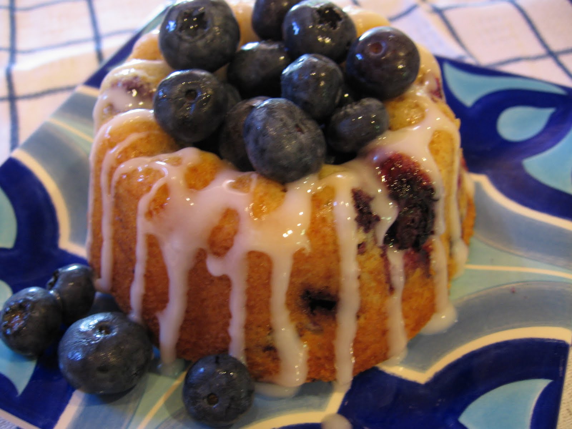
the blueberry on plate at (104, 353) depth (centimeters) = 15
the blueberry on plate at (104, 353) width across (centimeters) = 2
